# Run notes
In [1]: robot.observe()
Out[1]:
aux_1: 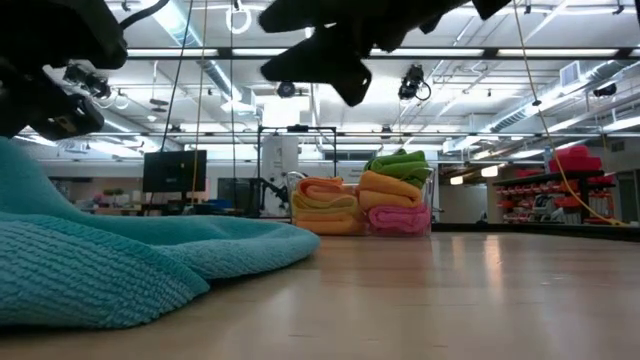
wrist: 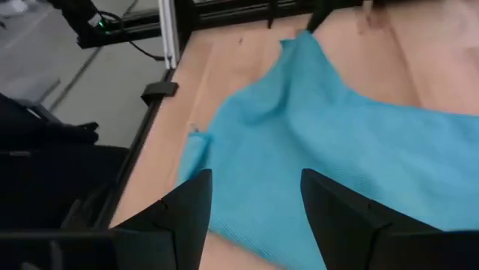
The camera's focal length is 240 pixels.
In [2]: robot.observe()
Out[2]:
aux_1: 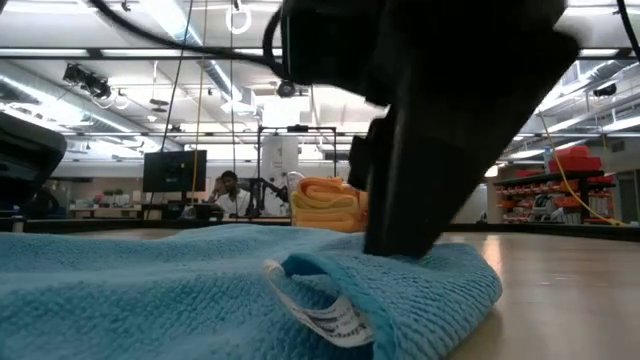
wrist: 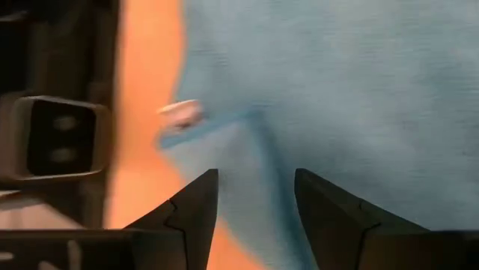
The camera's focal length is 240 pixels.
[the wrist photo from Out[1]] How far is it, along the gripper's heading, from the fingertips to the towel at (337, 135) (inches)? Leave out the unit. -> 5.3
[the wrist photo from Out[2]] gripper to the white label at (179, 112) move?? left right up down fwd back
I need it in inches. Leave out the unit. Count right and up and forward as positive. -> [-1.8, +0.7, +1.7]
